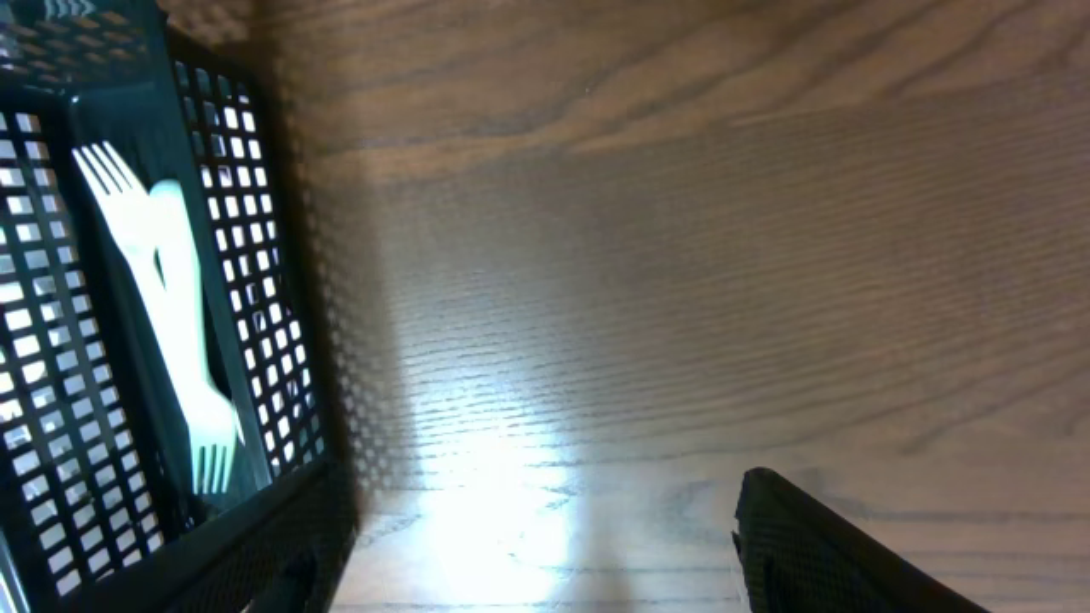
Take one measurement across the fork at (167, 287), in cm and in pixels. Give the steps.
Actual size ≈ 16.8 cm
Opposite edges: (120, 155), (231, 466)
Apparent size = sqrt((231 - 120)^2 + (466 - 155)^2) = 330 px
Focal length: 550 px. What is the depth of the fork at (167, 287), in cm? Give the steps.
Depth = focal length * actual size / apparent size = 550 * 16.8 / 330 = 28.0 cm
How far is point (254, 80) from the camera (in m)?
0.264
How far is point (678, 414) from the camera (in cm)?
29.0
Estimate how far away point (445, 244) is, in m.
0.279
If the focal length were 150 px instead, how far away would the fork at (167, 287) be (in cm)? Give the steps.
Depth = focal length * actual size / apparent size = 150 * 16.8 / 330 = 7.6 cm
